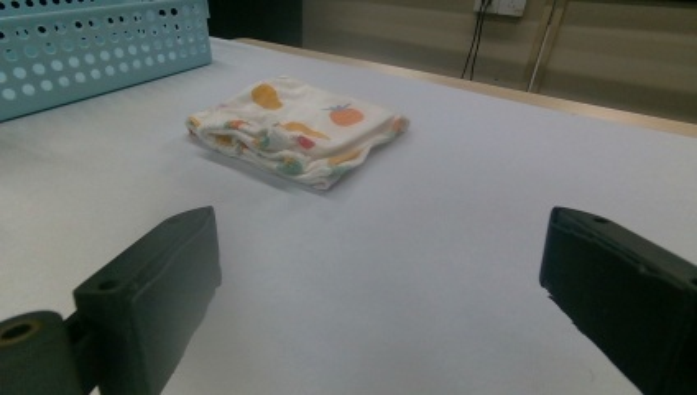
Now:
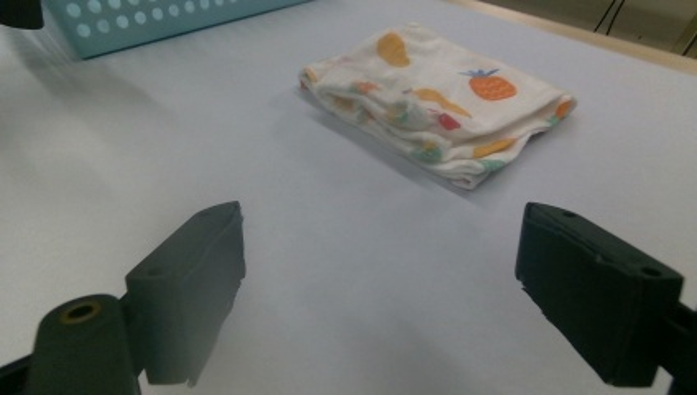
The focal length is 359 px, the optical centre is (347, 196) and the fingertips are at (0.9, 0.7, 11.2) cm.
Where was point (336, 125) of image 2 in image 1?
[220, 159]
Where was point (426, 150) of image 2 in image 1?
[287, 163]
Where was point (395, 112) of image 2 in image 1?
[259, 138]
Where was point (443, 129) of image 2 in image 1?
[302, 148]
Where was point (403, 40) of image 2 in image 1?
[275, 89]
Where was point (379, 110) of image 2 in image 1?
[248, 139]
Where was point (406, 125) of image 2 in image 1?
[271, 147]
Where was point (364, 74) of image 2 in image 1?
[237, 115]
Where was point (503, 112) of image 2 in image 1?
[353, 132]
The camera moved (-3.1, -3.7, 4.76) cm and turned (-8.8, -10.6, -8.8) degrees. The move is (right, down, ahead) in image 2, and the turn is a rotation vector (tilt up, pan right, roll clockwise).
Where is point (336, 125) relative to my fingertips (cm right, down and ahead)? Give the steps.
Same point in image 1: (220, 159)
Lens distortion: small
With the camera's turn undone = (220, 159) rotated by (8.8, 10.6, 8.8) degrees = (299, 91)
Parallax in x = 299 - 336 = -37 px
Pixels from centre = 299 - 347 = -48 px
Depth = (focal length * move right - pixels from centre * move ahead) / parallax = (359 * (-3.1) - (-48) * 4.76) / (-37) = (-1112.9 - (-228.48)) / (-37) = -884.42 / (-37) = 23.9 cm
Right of the camera = (x - centre x) * depth / focal length = (336 - 347) * 23.9 / 359 = -0.7 cm
Down from the camera = (y - centre y) * depth / focal length = (125 - 196) * 23.9 / 359 = -4.7 cm
Offset = (right, down, depth) - fingertips = (-0.7, -4.7, 23.9) - (0.9, 0.7, 11.2) = (-1.6, -5.4, 12.7) cm
Between the fingers? no
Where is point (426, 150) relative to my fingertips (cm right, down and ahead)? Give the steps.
Same point in image 1: (287, 163)
Lens distortion: small
With the camera's turn undone = (287, 163) rotated by (8.8, 10.6, 8.8) degrees = (363, 103)
Parallax in x = 363 - 426 = -63 px
Pixels from centre = 363 - 347 = 16 px
Depth = (focal length * move right - pixels from centre * move ahead) / parallax = (359 * (-3.1) - 16 * 4.76) / (-63) = (-1112.9 - 76.16) / (-63) = -1189.06 / (-63) = 18.9 cm
Right of the camera = (x - centre x) * depth / focal length = (426 - 347) * 18.9 / 359 = 4.2 cm
Down from the camera = (y - centre y) * depth / focal length = (150 - 196) * 18.9 / 359 = -2.4 cm
Offset = (right, down, depth) - fingertips = (4.2, -2.4, 18.9) - (0.9, 0.7, 11.2) = (3.3, -3.1, 7.7) cm
Between the fingers? no
